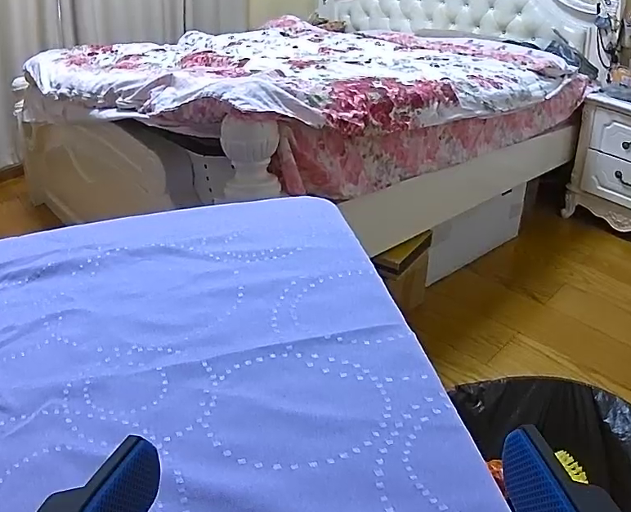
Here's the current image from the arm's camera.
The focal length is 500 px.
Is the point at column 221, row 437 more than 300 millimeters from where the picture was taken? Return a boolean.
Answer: false
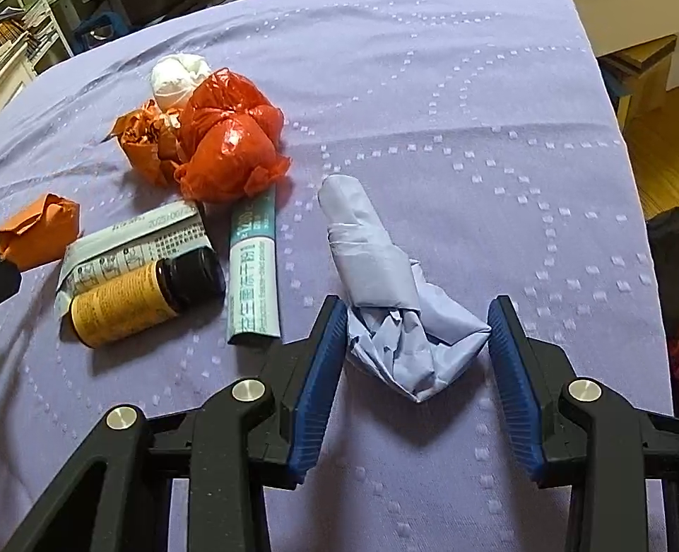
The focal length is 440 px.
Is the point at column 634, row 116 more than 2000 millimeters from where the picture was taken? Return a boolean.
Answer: false
